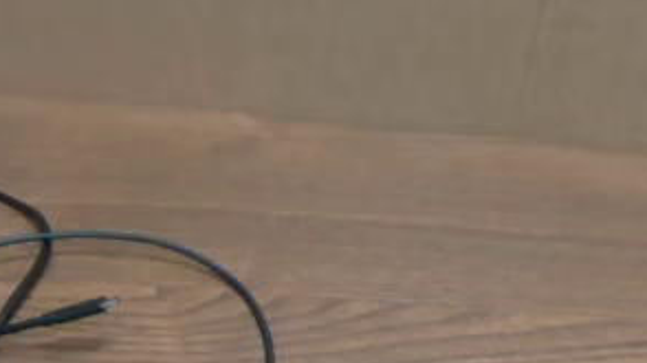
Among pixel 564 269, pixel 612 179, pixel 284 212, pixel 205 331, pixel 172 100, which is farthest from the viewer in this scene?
pixel 172 100

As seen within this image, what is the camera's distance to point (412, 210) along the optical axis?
49.7 centimetres

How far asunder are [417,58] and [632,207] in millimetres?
210

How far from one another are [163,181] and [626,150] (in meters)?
0.395

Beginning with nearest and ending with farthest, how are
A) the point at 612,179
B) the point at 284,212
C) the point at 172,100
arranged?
the point at 284,212 → the point at 612,179 → the point at 172,100

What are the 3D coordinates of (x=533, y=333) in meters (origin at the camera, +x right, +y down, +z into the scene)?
(0.116, 0.084, 0.382)

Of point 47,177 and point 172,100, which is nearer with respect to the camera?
point 47,177

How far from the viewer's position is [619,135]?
2.021 feet

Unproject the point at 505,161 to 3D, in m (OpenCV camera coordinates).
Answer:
(0.150, -0.016, 0.579)

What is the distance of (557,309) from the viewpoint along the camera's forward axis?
0.404 meters

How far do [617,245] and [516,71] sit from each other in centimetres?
18.7

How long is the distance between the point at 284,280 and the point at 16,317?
14.0 centimetres

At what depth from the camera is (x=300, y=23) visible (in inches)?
23.03

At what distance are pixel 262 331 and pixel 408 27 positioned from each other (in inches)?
12.20

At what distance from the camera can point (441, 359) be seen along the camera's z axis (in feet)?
1.180

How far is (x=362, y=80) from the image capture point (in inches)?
23.78

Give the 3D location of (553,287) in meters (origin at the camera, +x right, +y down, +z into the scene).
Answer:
(0.140, 0.064, 0.422)

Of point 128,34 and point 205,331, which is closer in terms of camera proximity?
point 205,331

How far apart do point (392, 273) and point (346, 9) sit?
0.808 feet

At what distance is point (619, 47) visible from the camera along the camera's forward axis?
58.3 centimetres

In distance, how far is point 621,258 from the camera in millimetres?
459

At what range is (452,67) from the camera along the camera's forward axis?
59.5 centimetres

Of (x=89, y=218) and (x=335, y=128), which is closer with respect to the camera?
(x=89, y=218)
